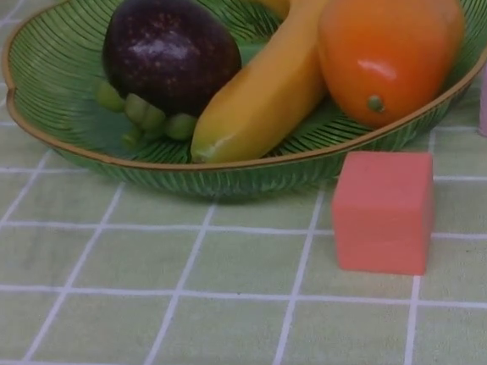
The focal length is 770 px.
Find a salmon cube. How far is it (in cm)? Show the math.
Pixel: (383, 198)
Edges: (381, 272), (383, 151)
Apparent size = √((383 − 381)² + (272 − 151)²) = 121 px
Real size ≈ 4.8 cm
Depth = focal length × real size / apparent size = 770 × 4.8 / 121 = 30.5 cm
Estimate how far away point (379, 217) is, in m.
0.286
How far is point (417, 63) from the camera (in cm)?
33.7
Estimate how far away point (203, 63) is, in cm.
34.8
